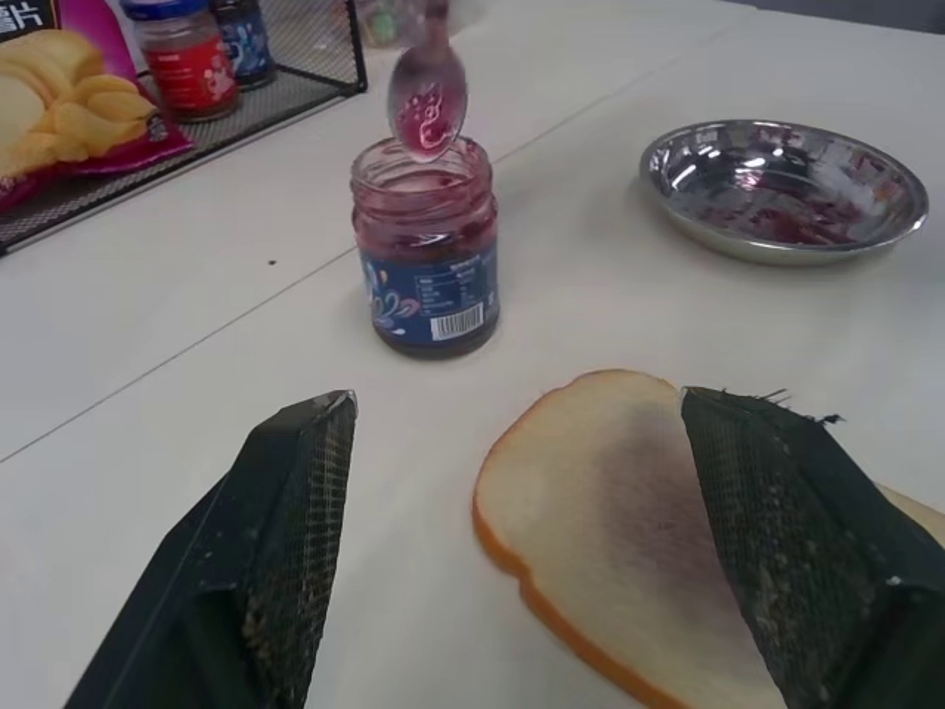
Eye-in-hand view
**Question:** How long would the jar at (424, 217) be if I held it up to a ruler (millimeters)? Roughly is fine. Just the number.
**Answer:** 79

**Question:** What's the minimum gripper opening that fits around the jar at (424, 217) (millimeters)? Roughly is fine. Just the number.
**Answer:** 51

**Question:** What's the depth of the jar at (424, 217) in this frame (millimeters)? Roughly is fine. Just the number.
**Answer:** 202

